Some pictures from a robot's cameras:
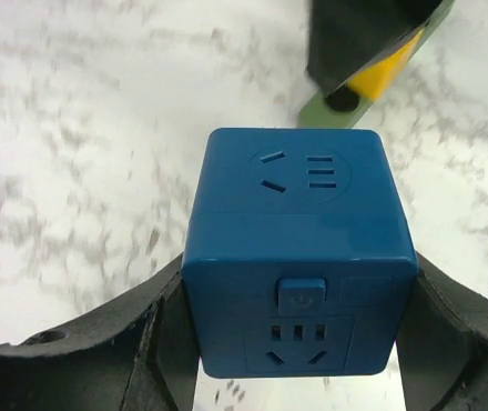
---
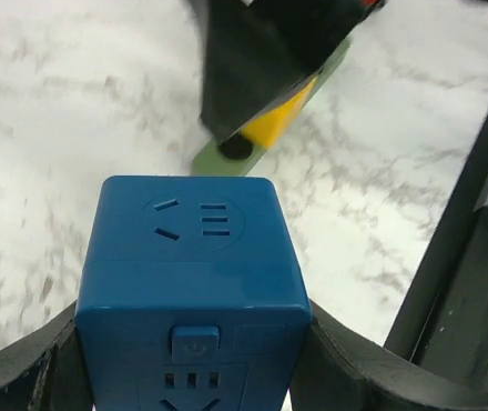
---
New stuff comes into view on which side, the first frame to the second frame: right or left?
Right
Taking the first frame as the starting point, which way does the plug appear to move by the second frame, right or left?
Left
